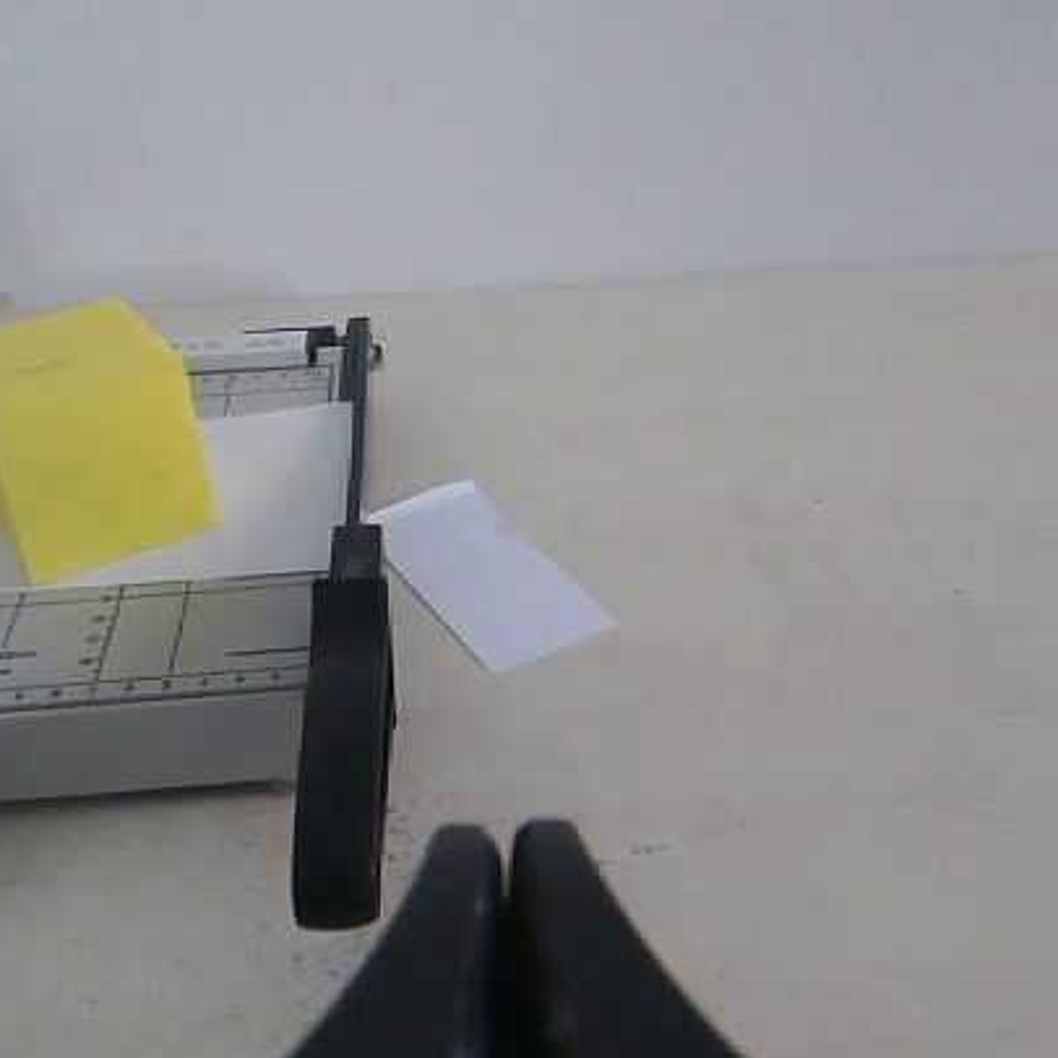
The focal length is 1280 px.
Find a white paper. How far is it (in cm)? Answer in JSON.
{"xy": [478, 571], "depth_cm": 46.5}
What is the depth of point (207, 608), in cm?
39.0
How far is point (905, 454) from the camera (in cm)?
52.1
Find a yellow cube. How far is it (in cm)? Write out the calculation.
Position in the image: (79, 415)
Edges: (45, 316), (124, 553)
Apparent size = sqrt((124 - 45)^2 + (553 - 316)^2) = 250 px
Real size ≈ 8.1 cm
Distance = focal length * real size / apparent size = 1280 * 8.1 / 250 = 41.5 cm
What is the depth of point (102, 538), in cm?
40.5
